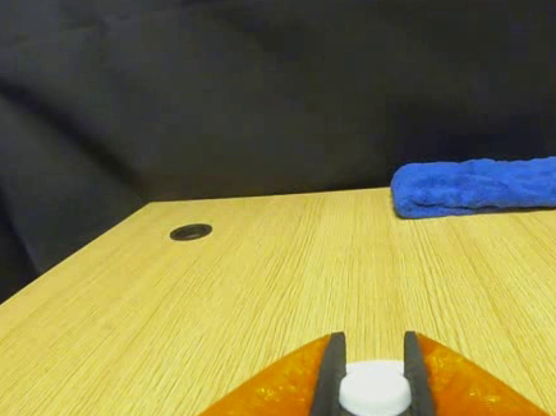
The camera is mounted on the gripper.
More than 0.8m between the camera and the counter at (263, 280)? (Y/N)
N
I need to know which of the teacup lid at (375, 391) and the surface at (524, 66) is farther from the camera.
surface at (524, 66)
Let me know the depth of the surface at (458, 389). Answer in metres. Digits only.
0.103
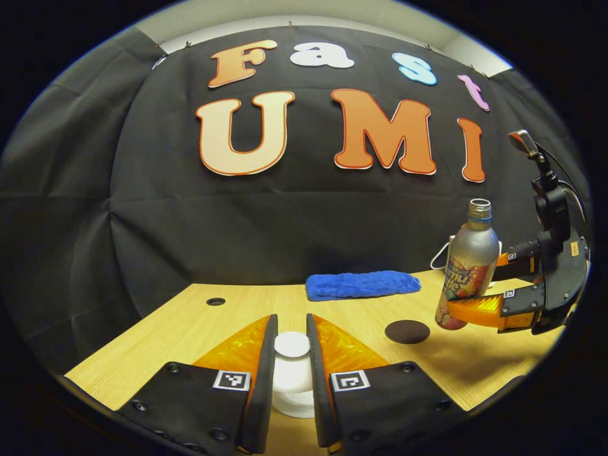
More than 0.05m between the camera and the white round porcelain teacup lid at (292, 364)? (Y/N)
Y
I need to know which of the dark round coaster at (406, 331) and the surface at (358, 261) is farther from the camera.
surface at (358, 261)
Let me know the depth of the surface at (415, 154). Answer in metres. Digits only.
0.557
